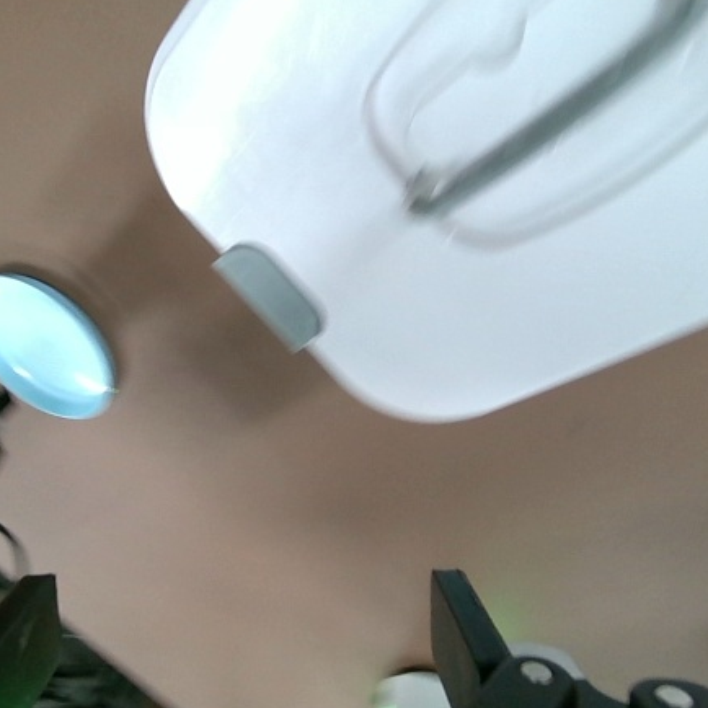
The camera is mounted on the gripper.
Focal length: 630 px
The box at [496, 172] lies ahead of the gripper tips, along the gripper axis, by 103 millimeters.
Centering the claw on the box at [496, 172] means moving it 96 millimeters right and 121 millimeters up.
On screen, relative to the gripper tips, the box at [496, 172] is higher.
